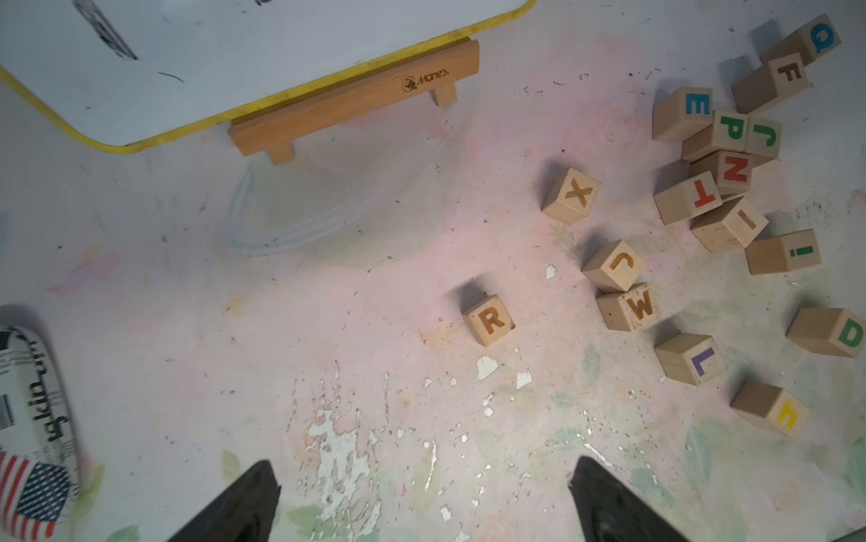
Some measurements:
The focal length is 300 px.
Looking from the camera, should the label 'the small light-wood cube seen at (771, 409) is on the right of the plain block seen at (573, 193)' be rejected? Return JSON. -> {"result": "no"}
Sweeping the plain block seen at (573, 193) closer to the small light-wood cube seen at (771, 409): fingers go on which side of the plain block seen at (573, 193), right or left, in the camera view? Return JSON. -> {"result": "left"}
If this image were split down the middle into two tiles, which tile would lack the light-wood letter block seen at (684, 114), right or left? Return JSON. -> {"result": "left"}
